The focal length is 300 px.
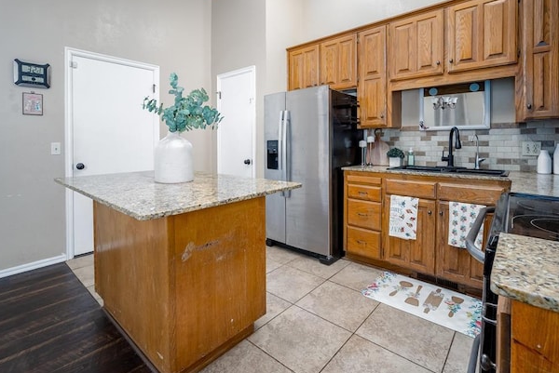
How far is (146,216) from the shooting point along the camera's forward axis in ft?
3.52

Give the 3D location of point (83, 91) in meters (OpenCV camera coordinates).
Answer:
(-2.01, -0.97, 3.11)

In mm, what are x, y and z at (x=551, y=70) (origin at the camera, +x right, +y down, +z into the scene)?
(1897, -813, 2142)

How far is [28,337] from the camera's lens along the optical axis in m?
1.84

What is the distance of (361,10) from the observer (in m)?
3.49

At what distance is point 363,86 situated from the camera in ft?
10.2

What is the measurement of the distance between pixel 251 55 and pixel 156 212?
10.3 ft

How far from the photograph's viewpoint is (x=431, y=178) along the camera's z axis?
245cm

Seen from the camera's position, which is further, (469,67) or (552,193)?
(469,67)

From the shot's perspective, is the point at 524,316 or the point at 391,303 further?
the point at 391,303

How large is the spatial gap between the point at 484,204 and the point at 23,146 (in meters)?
3.90

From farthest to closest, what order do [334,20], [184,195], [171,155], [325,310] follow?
[334,20] > [325,310] > [171,155] > [184,195]

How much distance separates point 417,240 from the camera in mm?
2553

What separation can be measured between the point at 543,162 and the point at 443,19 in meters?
1.42

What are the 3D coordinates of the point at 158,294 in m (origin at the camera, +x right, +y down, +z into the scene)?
(-0.57, 0.51, 1.42)

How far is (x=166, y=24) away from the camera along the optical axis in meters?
3.78

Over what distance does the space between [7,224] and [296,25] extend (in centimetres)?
383

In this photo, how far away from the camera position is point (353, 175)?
2.94 m

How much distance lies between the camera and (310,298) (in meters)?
2.33

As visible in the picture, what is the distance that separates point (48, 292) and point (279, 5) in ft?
12.4

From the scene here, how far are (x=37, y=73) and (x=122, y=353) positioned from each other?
2.63 meters

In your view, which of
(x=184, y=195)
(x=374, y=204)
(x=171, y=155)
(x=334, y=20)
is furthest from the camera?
(x=334, y=20)

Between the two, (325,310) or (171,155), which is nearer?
(171,155)
